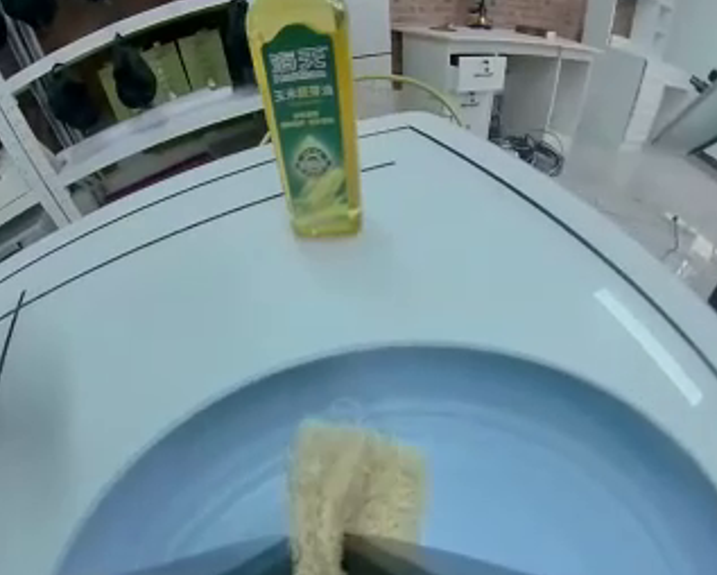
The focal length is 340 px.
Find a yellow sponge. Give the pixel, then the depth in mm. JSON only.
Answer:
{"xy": [338, 521], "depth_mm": 85}

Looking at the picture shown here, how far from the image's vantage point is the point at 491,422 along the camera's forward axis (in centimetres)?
12.1

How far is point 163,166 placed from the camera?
5.936 feet

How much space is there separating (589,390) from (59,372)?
0.28 m

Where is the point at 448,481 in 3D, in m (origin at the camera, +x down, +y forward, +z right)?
(0.070, 0.112, 0.035)

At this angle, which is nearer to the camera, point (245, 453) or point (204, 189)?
point (245, 453)

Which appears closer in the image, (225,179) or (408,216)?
(408,216)

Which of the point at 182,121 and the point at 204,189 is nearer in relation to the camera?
the point at 204,189

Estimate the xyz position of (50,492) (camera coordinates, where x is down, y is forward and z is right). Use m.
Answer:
(0.096, 0.111, -0.156)

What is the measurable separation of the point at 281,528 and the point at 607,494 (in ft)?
0.41

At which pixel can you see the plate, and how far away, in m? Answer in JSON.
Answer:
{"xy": [575, 474], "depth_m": 0.106}

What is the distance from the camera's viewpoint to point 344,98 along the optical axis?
178 mm

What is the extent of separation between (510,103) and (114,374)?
2.71 metres

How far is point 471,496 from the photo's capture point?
0.11m

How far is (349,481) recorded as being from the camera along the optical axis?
9.5cm

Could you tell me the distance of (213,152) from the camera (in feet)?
5.59

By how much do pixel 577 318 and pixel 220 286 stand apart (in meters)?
0.22

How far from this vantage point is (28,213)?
1.20 meters

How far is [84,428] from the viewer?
13.9 centimetres
